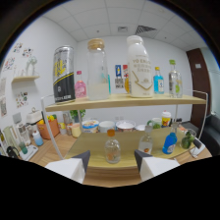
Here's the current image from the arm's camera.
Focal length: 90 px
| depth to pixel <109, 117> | 208.5 centimetres |
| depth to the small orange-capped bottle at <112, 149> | 18.8 centimetres |
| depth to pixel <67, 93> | 16.6 centimetres |
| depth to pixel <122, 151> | 24.8 centimetres |
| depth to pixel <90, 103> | 14.9 centimetres |
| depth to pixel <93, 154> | 24.2 centimetres |
